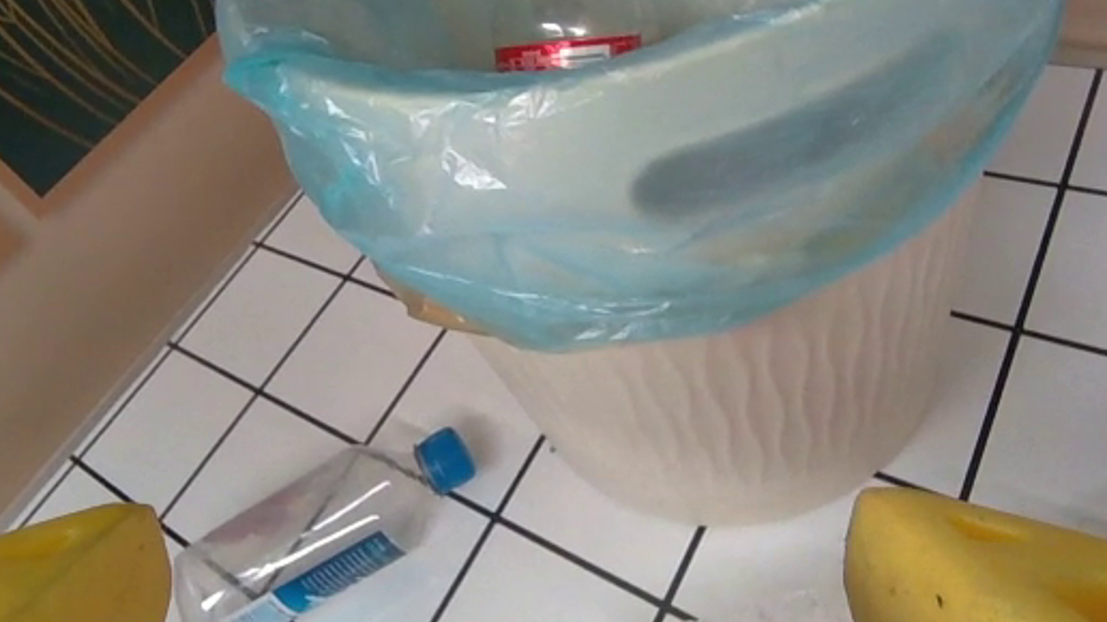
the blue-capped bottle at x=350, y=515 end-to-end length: 0.17 m
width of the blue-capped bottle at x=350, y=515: 0.06 m
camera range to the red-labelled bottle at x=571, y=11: 0.40 m
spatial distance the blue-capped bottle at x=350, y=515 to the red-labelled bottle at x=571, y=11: 0.28 m
